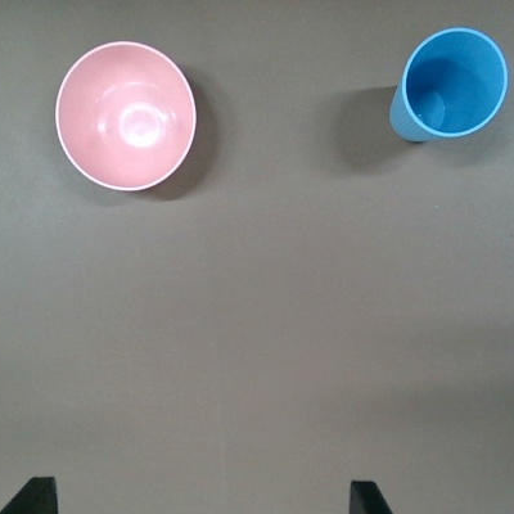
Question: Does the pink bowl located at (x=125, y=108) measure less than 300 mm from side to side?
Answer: Yes

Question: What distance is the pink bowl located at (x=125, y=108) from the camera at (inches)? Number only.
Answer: 20.3

